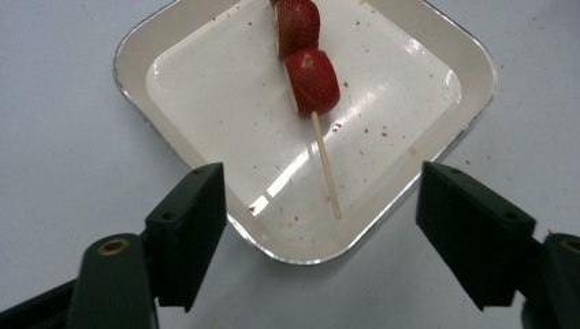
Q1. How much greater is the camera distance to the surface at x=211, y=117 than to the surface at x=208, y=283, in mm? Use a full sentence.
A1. The surface at x=211, y=117 sits deeper in the scene than the surface at x=208, y=283, by 23 mm.

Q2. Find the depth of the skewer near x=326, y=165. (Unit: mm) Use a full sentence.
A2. The z-distance from the camera to the skewer near x=326, y=165 is 142 mm.

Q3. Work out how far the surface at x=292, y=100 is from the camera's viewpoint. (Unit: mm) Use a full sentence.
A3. The estimated depth of the surface at x=292, y=100 from the camera is 155 mm.

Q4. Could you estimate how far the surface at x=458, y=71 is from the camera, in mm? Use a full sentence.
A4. Looking through the camera, the surface at x=458, y=71 is about 162 mm away.

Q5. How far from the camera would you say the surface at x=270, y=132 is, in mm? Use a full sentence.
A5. The surface at x=270, y=132 appears at a camera distance of 150 mm.

